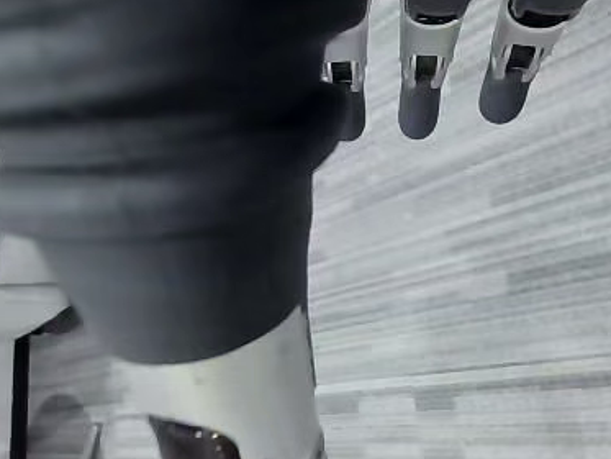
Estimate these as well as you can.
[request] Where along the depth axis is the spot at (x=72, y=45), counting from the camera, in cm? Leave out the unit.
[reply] 4.2
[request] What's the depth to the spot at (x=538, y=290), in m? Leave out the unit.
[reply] 0.592
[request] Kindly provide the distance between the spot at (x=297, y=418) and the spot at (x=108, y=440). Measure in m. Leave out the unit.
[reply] 1.494
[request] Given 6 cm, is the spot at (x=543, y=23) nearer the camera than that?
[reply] no
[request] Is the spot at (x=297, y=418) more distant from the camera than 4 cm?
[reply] yes
